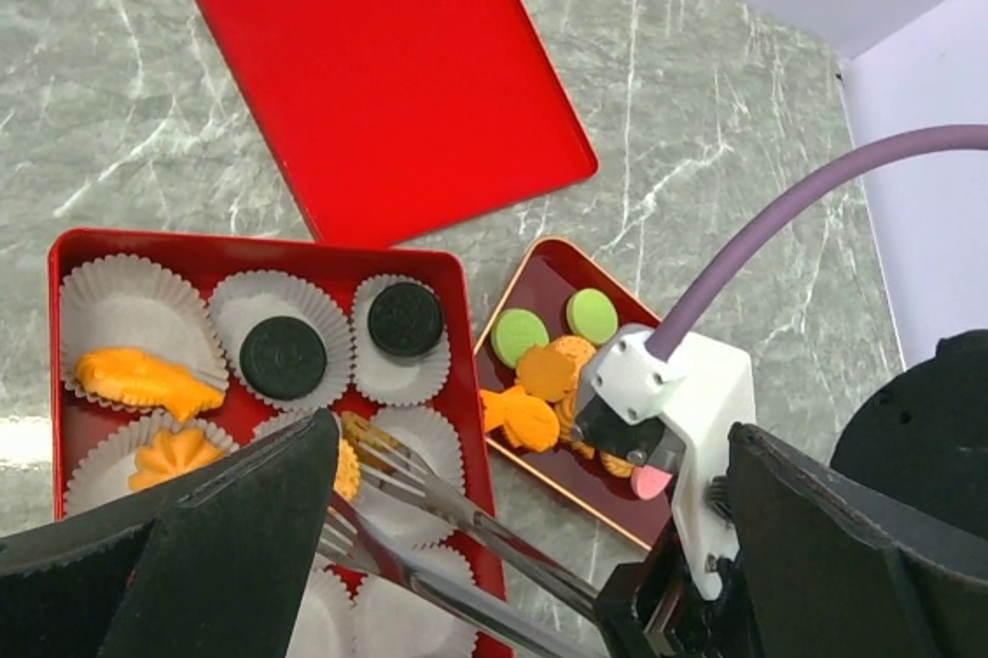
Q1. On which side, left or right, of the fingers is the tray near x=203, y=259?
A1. left

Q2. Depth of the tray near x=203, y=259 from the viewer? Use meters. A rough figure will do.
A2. 0.35 m

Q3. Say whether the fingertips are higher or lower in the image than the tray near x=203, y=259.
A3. lower

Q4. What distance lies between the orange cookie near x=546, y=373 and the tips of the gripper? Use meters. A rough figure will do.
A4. 0.32 m

